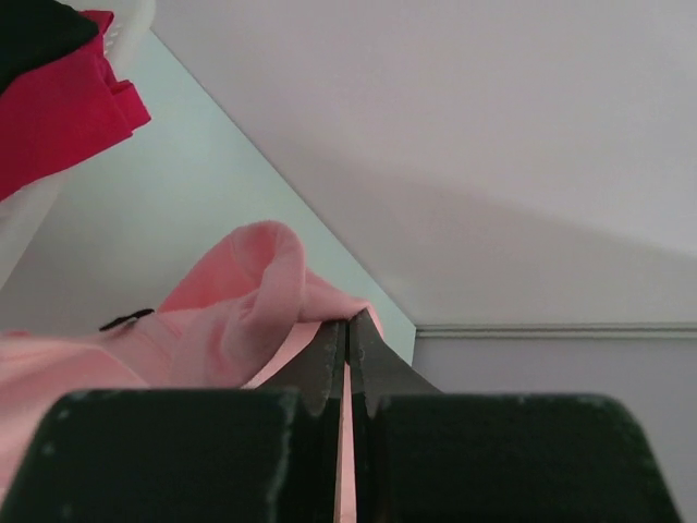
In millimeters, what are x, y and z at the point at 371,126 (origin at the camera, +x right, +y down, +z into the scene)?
(28, -167, 535)

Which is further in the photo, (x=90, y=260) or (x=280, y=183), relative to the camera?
(x=280, y=183)

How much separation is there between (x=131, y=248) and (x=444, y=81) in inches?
14.74

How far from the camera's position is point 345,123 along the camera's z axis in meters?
0.538

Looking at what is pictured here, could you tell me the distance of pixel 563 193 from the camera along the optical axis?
570 mm

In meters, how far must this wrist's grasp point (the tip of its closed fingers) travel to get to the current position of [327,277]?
0.622

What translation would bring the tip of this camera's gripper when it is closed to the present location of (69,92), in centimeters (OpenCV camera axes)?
(-18.1, -12.6, 12.5)

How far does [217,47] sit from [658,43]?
437mm

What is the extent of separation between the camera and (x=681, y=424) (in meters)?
0.796

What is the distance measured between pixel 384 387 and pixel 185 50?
1.730 ft

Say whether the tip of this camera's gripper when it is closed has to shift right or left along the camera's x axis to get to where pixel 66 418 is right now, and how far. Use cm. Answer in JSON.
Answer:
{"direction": "left", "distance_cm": 2.0}

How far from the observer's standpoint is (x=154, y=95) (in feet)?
1.575

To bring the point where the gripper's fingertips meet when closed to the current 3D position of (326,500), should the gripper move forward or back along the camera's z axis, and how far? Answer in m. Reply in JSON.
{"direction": "back", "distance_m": 0.084}

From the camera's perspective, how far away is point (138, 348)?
0.913ft

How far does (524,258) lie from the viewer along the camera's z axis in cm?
74.0

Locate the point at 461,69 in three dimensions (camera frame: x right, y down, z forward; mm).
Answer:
(115, -195, 432)

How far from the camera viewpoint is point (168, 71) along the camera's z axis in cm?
50.0

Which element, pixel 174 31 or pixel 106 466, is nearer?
pixel 106 466

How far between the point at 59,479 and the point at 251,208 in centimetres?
59.8

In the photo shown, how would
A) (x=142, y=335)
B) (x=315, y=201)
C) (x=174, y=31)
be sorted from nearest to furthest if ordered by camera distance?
(x=142, y=335)
(x=174, y=31)
(x=315, y=201)

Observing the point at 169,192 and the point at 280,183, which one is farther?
the point at 280,183

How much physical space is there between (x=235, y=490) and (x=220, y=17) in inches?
19.95

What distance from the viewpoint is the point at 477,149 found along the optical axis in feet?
1.735

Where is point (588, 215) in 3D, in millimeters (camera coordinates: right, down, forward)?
(342, -63, 600)

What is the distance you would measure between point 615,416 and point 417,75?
1.545ft

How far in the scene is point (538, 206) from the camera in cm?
60.4

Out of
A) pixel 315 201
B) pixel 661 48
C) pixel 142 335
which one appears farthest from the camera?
pixel 315 201
